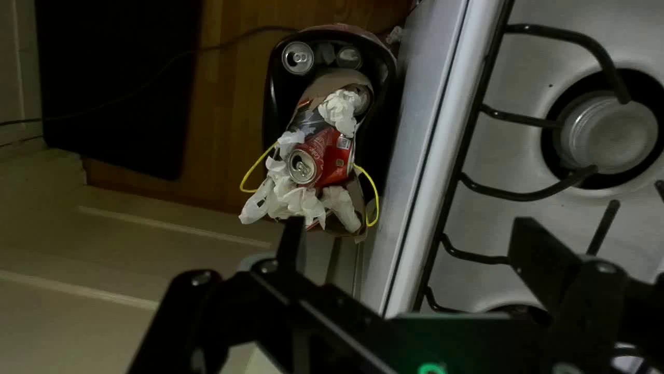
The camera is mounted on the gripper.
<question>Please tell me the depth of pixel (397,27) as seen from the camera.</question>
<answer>About 105.1 centimetres.</answer>
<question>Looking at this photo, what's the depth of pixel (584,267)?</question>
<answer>About 11.7 centimetres.</answer>
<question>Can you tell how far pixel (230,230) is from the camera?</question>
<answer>About 139.7 centimetres.</answer>
